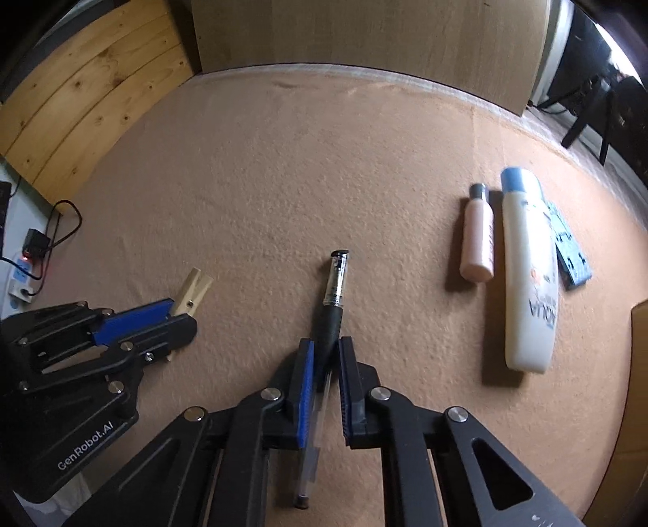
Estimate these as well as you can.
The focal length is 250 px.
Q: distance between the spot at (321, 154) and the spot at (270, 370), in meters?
0.162

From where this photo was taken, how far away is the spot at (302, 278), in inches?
5.7

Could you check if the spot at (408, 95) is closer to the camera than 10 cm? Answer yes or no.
No

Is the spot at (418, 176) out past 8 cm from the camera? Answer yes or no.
Yes

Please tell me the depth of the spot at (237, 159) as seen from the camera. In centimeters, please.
19.2

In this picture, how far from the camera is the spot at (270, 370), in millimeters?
129

